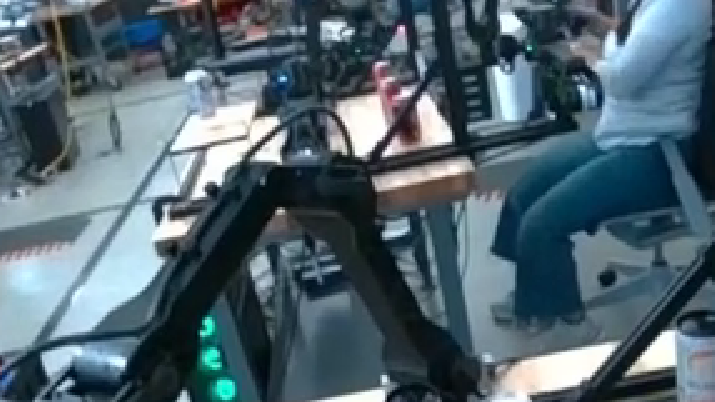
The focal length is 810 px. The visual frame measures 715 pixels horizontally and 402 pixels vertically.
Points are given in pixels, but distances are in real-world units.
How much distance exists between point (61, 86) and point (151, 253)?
2.279m

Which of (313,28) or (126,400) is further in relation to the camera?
(313,28)

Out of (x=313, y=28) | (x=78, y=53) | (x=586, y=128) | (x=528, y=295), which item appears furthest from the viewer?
(x=78, y=53)

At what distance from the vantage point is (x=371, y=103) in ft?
8.521

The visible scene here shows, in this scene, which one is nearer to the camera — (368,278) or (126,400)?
(126,400)

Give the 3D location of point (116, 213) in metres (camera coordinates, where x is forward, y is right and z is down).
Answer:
(4.968, -1.448, 0.087)

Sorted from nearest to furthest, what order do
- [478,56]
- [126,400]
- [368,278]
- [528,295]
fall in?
1. [126,400]
2. [368,278]
3. [478,56]
4. [528,295]

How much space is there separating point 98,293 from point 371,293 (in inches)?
130.59

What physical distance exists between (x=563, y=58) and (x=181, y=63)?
14.452 ft

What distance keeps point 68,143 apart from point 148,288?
5.820m

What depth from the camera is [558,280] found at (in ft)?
7.910

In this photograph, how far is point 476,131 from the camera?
2112 mm

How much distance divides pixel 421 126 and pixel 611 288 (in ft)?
2.994

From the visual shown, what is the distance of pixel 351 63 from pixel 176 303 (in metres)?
2.374

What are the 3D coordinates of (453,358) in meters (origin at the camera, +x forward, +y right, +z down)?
(0.861, 0.105, 0.171)

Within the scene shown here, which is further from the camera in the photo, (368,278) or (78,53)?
(78,53)

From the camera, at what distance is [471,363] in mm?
879

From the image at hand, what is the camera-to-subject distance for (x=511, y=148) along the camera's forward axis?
204.3cm

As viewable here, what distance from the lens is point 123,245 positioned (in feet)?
14.388

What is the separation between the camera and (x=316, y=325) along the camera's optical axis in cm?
286.4

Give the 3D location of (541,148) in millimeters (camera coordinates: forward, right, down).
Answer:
(2101, 475, -131)

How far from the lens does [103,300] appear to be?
377.9 cm

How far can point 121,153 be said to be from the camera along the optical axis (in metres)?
6.142
